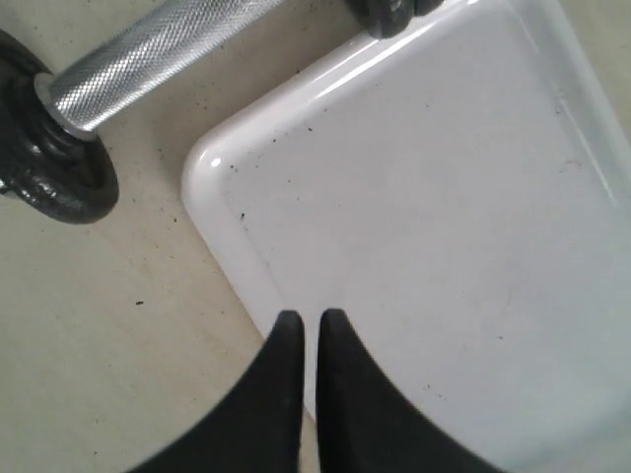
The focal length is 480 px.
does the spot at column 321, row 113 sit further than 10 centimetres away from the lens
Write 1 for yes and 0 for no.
1
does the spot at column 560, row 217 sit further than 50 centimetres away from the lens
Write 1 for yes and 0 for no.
0
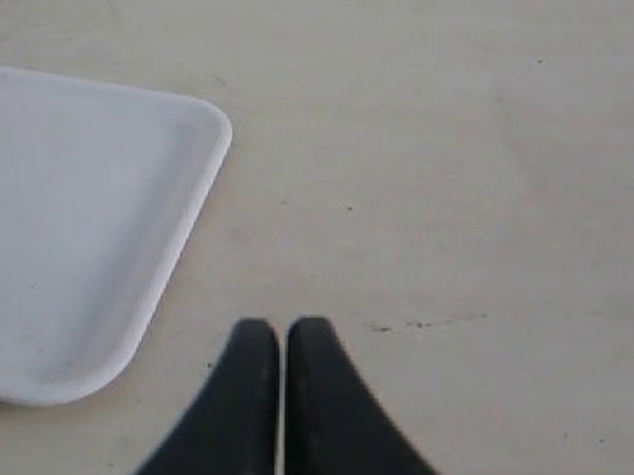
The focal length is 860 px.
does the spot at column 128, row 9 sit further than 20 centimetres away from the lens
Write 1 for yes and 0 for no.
1
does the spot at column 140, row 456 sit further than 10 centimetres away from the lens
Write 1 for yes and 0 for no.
1
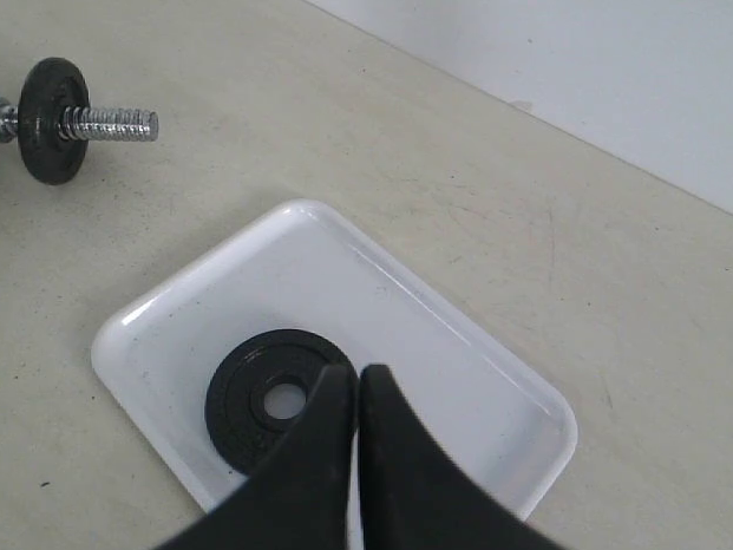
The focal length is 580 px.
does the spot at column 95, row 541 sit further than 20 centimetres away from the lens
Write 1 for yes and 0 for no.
1
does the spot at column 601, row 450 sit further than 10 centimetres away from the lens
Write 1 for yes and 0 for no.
1
